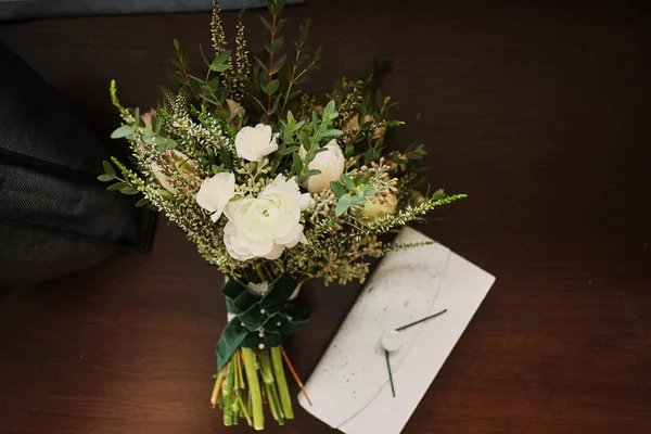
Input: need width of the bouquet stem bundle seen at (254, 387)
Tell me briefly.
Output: About 8.9 cm.
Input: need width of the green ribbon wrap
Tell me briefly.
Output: About 8.4 cm.
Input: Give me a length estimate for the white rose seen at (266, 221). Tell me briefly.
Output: 8.4 cm.
